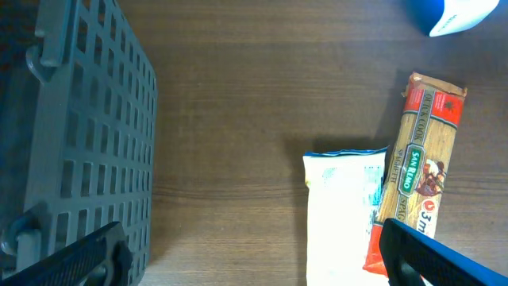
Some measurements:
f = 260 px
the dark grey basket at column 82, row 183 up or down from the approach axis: down
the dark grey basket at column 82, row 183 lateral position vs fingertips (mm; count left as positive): +139
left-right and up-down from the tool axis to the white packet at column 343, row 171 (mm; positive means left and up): [-130, -133]
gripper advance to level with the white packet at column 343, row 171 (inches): 10.0
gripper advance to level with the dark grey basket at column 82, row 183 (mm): 99
